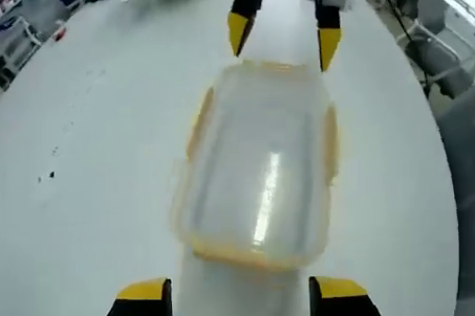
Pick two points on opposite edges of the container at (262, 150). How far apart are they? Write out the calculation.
Physical span: about 16.6 cm
Edges: (187, 153), (334, 174)
Apparent span = sqrt((334 - 187)^2 + (174 - 153)^2) = 148 px
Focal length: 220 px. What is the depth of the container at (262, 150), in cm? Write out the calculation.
Distance = focal length * physical span / apparent span = 220 * 16.6 / 148 = 24.7 cm
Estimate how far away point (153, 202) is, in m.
0.22
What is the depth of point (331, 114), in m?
0.26
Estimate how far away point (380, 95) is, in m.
0.28
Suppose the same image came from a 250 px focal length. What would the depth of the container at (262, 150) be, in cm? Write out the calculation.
Distance = focal length * physical span / apparent span = 250 * 16.6 / 148 = 28.0 cm
